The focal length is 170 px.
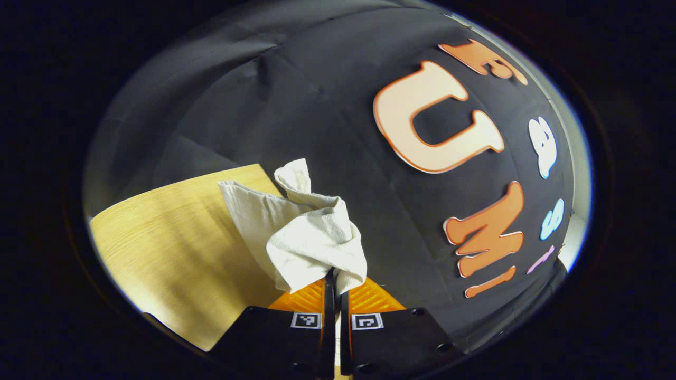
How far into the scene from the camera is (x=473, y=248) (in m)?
0.32

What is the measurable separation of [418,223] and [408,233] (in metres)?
0.04

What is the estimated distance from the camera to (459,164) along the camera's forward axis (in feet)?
0.95

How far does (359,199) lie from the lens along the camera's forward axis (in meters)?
0.40

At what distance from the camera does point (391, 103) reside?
0.30m

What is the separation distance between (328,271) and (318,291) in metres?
0.02

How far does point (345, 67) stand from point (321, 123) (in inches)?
6.56

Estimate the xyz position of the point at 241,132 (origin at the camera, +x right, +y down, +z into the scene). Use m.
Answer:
(-0.272, -0.195, 0.395)

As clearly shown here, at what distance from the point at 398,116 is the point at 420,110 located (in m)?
0.05

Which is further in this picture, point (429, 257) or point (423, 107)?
point (429, 257)

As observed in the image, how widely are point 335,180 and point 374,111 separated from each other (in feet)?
0.68

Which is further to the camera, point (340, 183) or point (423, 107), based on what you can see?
point (340, 183)

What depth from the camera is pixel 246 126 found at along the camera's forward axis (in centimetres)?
38.2

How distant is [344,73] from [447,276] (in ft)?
2.18

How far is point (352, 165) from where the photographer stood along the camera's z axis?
0.38 meters

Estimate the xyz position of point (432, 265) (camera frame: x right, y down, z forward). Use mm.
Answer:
(265, 230, 376)

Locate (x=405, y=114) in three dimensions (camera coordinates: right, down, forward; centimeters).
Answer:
(14.6, -19.0, 30.2)

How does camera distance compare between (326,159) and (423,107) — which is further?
(326,159)

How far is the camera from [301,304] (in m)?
0.07

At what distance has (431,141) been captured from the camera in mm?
306

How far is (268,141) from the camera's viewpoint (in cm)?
39.9
